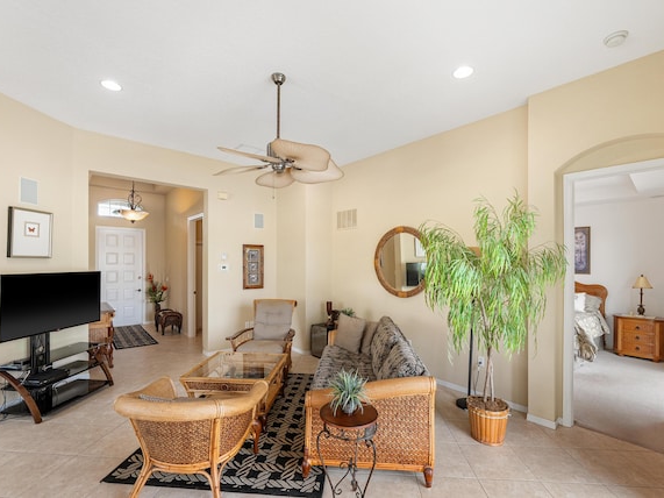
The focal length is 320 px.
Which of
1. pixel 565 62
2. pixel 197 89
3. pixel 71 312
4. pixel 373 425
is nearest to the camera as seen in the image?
pixel 373 425

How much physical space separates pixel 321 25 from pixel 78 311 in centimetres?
381

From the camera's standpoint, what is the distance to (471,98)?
2.98 meters

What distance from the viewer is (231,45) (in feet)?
7.53

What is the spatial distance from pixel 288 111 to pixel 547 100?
2.44m

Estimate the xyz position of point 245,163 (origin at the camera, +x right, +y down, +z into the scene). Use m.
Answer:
(-1.36, -1.35, 5.04)

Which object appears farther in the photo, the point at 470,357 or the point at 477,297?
the point at 470,357

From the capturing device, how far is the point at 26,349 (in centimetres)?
336

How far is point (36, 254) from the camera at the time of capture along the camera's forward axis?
337cm

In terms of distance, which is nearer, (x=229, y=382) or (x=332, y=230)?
(x=229, y=382)

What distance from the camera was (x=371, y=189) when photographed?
186 inches

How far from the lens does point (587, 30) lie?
2.09m

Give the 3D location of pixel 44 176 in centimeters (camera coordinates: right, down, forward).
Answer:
(-312, -79, 351)

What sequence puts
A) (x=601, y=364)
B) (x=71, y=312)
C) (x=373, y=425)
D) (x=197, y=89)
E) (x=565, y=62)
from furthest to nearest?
(x=601, y=364) > (x=71, y=312) > (x=197, y=89) > (x=565, y=62) > (x=373, y=425)

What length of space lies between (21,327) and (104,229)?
15.4 feet

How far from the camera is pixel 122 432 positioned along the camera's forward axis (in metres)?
2.78

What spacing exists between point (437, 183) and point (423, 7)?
86.2 inches

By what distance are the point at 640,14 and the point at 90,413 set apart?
17.8ft

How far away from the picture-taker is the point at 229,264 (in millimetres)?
5142

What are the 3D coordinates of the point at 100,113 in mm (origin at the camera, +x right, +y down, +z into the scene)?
(-2457, -1439, 3412)

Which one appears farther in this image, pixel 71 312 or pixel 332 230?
pixel 332 230

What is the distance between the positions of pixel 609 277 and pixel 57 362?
8.23 metres

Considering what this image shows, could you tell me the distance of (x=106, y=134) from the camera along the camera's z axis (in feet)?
13.1
